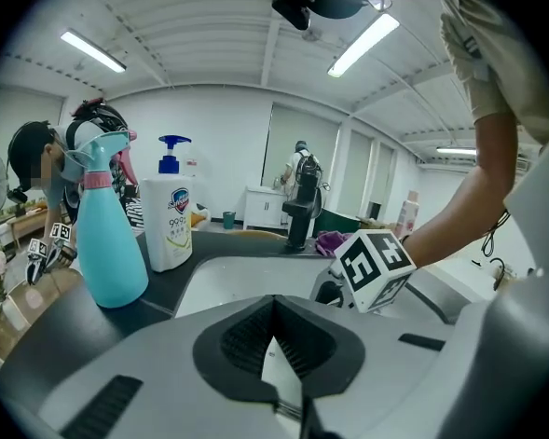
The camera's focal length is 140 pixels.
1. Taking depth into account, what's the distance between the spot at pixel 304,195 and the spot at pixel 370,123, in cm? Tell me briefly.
Going straight from the spot at pixel 304,195 to the spot at pixel 370,123 covers 375 cm.
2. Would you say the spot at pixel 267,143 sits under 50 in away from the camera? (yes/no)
no
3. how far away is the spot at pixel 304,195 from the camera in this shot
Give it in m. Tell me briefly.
Measured from the camera, the spot at pixel 304,195 is 0.30 m away.
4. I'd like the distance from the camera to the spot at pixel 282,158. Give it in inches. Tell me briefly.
The spot at pixel 282,158 sits 108 in from the camera.
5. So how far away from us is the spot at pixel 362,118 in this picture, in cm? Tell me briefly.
The depth of the spot at pixel 362,118 is 245 cm.
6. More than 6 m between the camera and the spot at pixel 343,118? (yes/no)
no
